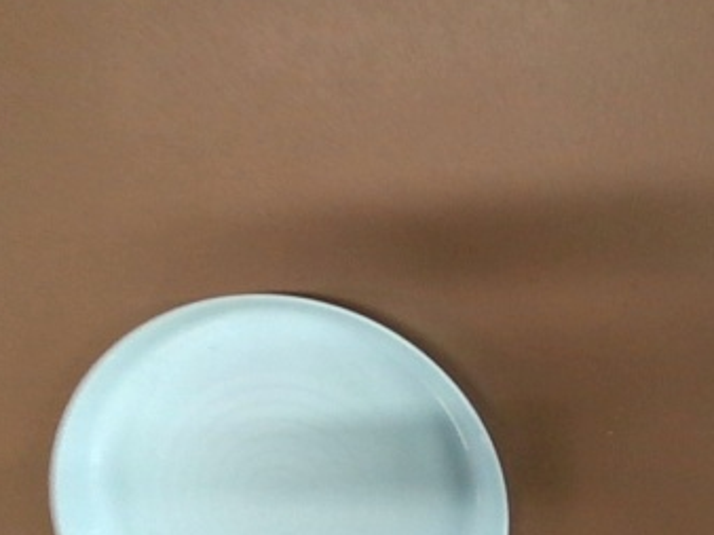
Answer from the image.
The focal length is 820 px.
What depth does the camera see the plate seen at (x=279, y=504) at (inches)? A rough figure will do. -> 13
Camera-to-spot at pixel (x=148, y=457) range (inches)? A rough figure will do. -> 13
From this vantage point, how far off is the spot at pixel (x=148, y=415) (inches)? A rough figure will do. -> 13
